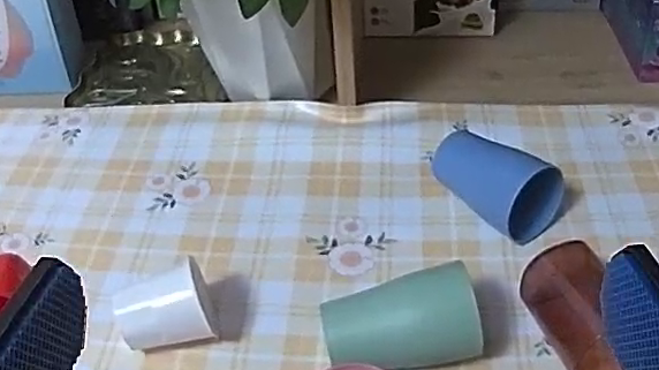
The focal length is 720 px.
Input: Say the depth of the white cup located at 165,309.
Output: Around 19 in.
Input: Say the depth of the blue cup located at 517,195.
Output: Around 22 in.
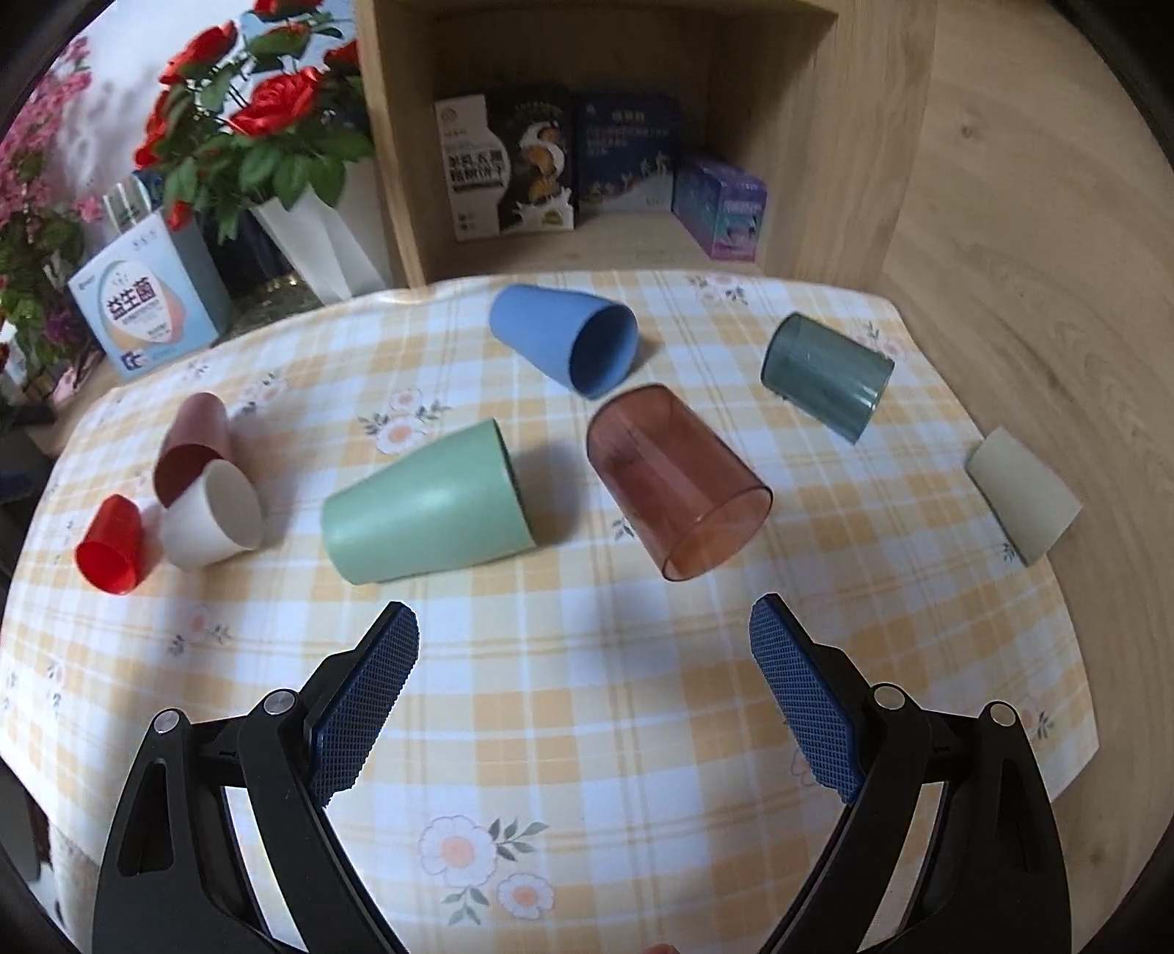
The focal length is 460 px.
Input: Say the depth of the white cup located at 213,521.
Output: Around 8 in.
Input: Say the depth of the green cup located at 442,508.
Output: Around 8 in.
